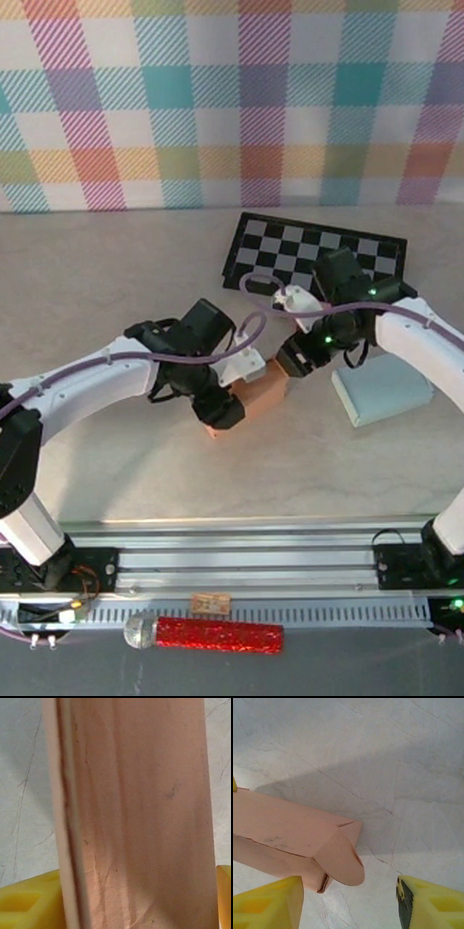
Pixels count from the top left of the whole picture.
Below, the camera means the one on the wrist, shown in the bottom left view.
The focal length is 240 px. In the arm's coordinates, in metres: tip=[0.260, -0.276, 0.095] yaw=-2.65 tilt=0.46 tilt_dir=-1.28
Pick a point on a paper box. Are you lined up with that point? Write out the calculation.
Paper box: at (137, 764)
Going straight down, the gripper lands at: (148, 878)
Gap right in the picture ~ -0.005 m
Gap up in the picture ~ 0.042 m
Picture right, in the arm's axes = (cos(yaw), sin(yaw)) = (cos(-2.65), sin(-2.65)) = (-0.882, -0.472)
Picture up, in the arm's axes = (-sin(yaw), cos(yaw)) = (0.472, -0.882)
Move = gap right * picture right + gap up * picture up = -0.005 * (-0.882, -0.472) + 0.042 * (0.472, -0.882) = (0.024, -0.035) m
Goal = tip + move = (0.260, -0.276) + (0.024, -0.035) = (0.284, -0.311) m
Length of the move = sqrt(0.024**2 + (-0.035)**2) = 0.042 m
Lined up (within 0.02 m)? 0.042 >= 0.02, so no
